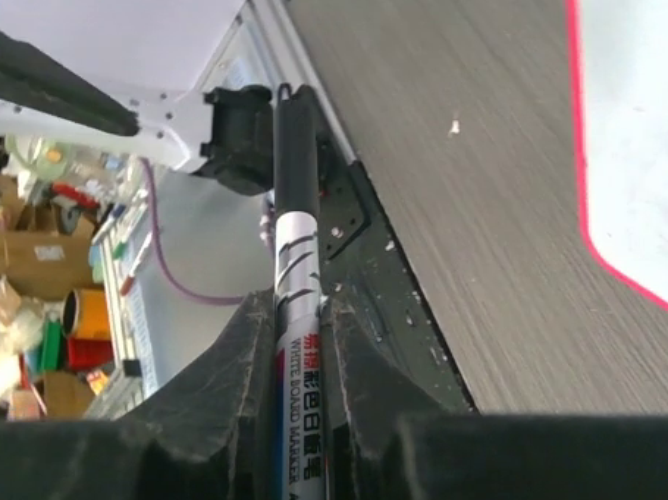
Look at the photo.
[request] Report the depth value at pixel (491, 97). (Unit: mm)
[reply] approximately 503 millimetres
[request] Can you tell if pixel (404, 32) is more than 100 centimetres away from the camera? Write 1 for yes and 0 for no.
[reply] 0
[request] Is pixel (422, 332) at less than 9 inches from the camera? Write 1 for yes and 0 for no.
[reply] 0
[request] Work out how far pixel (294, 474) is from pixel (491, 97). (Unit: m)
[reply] approximately 0.448 metres
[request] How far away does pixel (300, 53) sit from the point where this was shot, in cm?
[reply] approximately 71.5 centimetres
